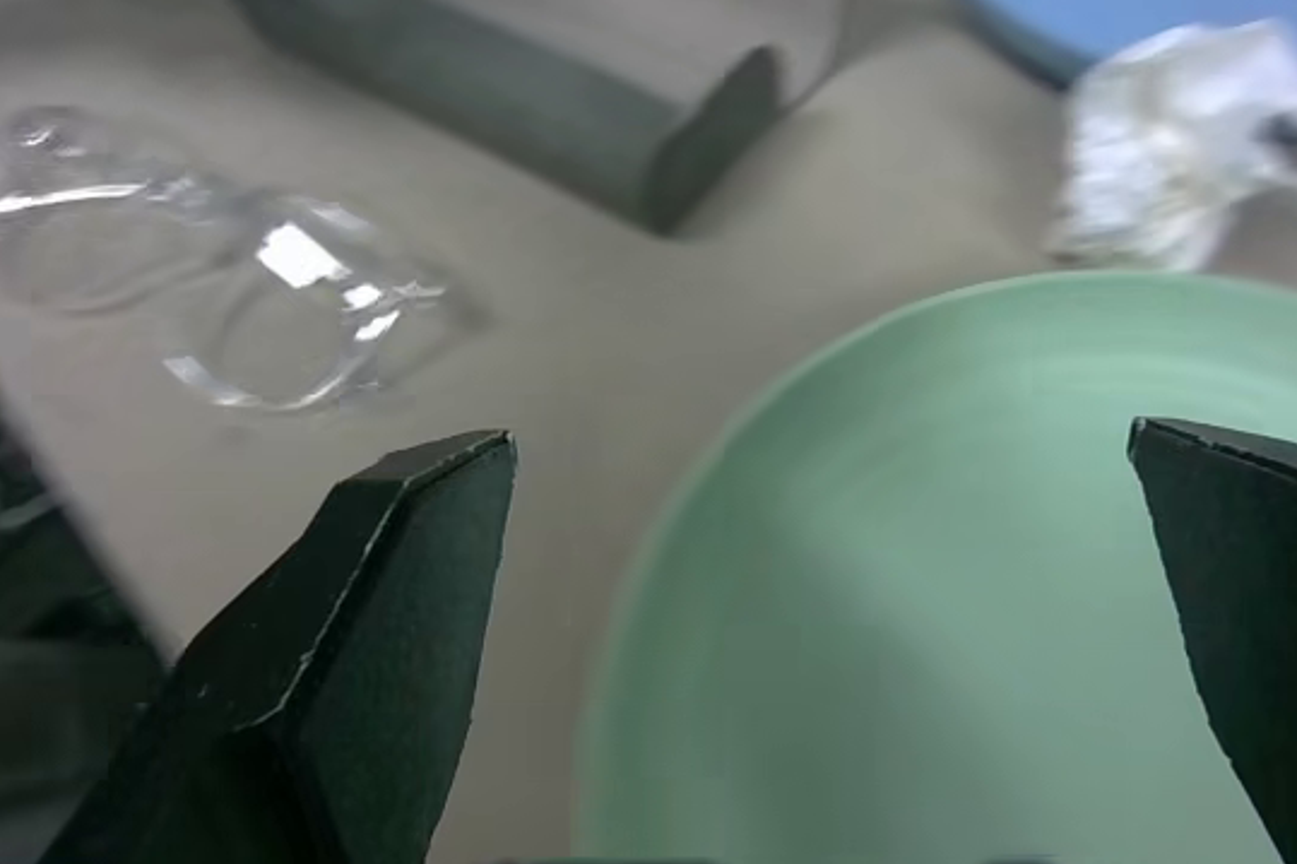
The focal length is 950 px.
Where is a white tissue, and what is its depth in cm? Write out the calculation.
Position in the image: (1175, 116)
Edges: (1104, 63), (1234, 212)
Size in the image = sqrt((1234 - 1104)**2 + (212 - 63)**2) = 198 px
Real size ~ 3.9 cm
Depth = focal length * real size / size in the image = 950 * 3.9 / 198 = 18.7 cm
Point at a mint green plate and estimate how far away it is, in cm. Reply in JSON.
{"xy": [898, 675], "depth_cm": 16.2}
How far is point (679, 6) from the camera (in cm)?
28.3
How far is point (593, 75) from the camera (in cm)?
22.1
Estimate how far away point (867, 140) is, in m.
0.247
